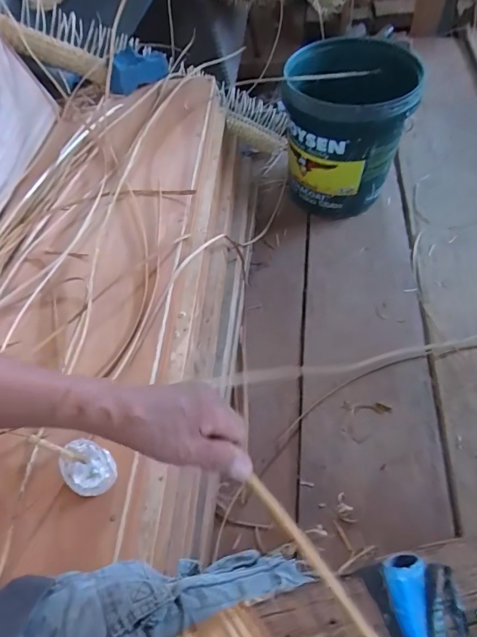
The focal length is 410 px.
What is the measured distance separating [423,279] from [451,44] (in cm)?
145.5

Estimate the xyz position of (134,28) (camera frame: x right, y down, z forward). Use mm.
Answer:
(-240, -671, 940)

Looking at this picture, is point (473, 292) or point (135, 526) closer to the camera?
point (135, 526)

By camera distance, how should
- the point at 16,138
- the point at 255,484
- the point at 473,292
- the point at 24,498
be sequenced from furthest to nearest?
1. the point at 473,292
2. the point at 16,138
3. the point at 24,498
4. the point at 255,484

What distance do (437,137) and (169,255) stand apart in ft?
3.475

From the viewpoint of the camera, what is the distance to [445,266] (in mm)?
995

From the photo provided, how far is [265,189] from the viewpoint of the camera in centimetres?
120.8

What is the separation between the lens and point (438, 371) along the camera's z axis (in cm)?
85.3

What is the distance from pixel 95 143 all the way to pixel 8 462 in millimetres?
618

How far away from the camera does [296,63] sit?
3.261ft

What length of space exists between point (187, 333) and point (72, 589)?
1.207 feet

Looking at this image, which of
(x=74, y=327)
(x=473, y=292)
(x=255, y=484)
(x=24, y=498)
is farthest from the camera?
(x=473, y=292)

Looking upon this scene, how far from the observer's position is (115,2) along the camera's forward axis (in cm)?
91.3

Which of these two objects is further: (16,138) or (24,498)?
(16,138)

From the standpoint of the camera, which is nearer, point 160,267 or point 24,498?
point 24,498

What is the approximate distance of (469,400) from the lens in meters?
0.810

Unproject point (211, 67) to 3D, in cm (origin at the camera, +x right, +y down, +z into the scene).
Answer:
(-6.9, -64.7, 104.7)

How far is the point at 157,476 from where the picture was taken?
52.2 cm

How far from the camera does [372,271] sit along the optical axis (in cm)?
101.9

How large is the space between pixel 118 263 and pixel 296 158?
621 mm

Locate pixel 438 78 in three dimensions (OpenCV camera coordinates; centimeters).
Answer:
(71.7, -86.1, 145.7)

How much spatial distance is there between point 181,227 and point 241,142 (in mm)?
726

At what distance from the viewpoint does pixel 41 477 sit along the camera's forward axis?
46.8cm
